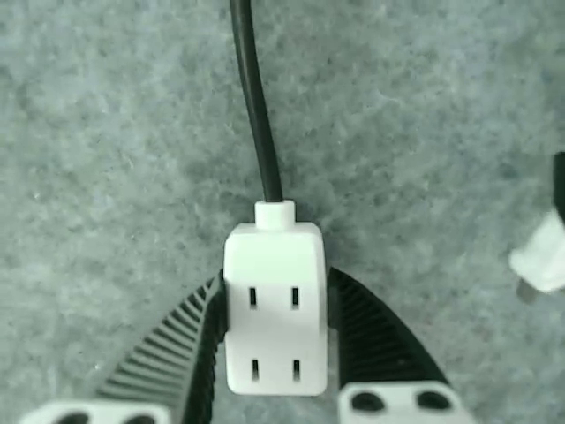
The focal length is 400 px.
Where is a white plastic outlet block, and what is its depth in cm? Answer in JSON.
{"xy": [274, 305], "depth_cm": 10.8}
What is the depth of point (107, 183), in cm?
11.5
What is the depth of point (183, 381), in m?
0.081
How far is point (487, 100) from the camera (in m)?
0.107
